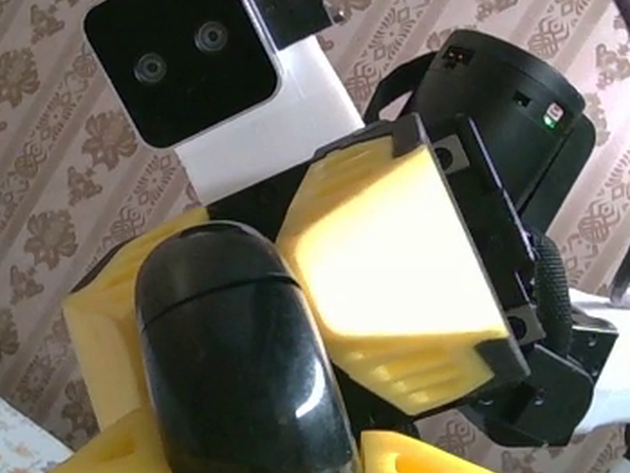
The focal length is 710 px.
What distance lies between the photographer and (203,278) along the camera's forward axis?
0.08 m

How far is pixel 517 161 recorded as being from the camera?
9.65 inches

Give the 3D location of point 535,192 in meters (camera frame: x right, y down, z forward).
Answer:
(0.081, -0.017, 0.265)

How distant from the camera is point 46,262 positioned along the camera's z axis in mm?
793

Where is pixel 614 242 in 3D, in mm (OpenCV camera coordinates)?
(307, 6, 743)

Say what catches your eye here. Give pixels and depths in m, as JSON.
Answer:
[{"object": "black disc", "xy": [231, 398], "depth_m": 0.073}]

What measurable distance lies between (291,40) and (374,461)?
12.6 cm

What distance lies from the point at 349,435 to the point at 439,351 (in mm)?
35

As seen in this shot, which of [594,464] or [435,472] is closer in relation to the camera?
[435,472]

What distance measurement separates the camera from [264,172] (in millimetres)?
184

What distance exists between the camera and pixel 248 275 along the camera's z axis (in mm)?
80

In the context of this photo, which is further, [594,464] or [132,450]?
[594,464]

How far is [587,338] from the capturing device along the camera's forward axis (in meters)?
0.29

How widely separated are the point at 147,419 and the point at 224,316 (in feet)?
0.07

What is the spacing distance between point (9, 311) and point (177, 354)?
80.3 centimetres

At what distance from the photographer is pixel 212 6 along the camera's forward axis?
0.564 ft

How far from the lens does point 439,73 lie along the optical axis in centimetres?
25.3

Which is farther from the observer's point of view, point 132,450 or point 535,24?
point 535,24
